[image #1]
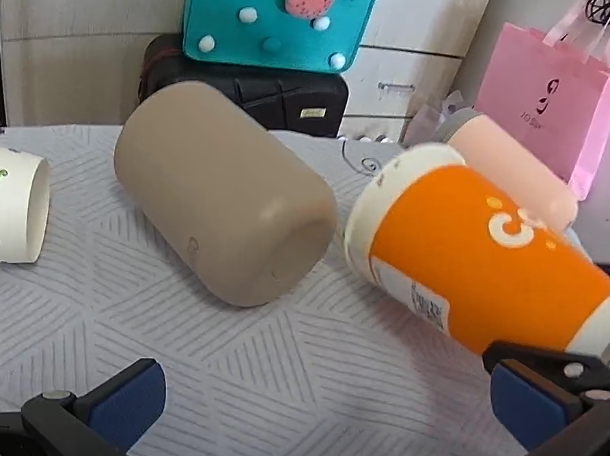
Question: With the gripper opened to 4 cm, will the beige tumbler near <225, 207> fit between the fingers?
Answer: No.

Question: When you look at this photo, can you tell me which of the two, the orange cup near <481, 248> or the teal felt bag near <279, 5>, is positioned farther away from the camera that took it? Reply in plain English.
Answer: Of the pair the orange cup near <481, 248> and the teal felt bag near <279, 5>, the one farther out is the teal felt bag.

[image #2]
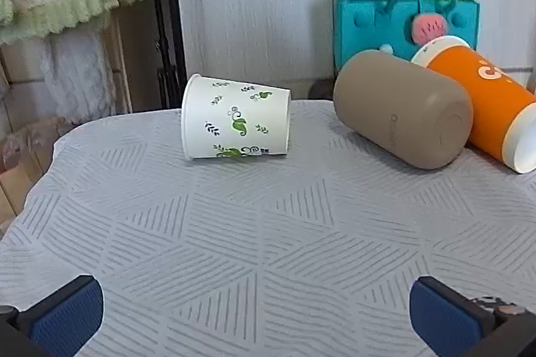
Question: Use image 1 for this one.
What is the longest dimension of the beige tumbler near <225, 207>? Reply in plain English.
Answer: Tip to tip, the beige tumbler near <225, 207> measures about 12.1 cm.

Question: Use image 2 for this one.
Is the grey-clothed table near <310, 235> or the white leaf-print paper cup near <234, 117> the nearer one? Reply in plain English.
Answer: Depth-wise, of the grey-clothed table near <310, 235> and the white leaf-print paper cup near <234, 117>, the nearer is the grey-clothed table.

